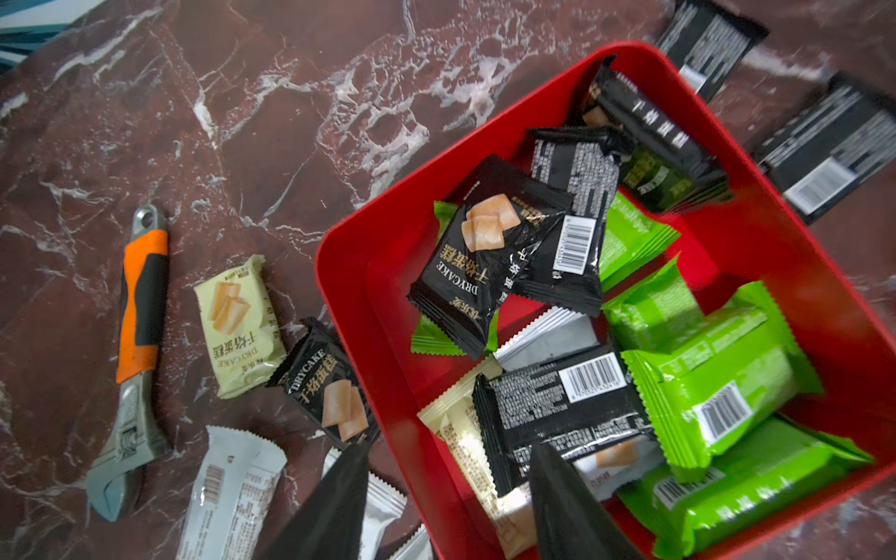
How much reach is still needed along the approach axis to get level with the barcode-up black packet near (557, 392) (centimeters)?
~5.1 centimeters
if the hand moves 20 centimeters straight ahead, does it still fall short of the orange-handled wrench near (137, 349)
no
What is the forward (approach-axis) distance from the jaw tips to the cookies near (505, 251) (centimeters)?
~8.6 centimeters
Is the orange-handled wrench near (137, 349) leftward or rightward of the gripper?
left
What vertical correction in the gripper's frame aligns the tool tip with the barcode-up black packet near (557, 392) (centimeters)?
2.8 centimeters down
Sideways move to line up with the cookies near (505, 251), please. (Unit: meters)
0.030 meters to the right
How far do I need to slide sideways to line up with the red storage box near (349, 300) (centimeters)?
5.3 centimeters to the left
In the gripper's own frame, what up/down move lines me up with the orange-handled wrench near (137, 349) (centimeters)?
5.1 centimeters down
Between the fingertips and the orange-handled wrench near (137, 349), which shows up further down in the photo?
the fingertips
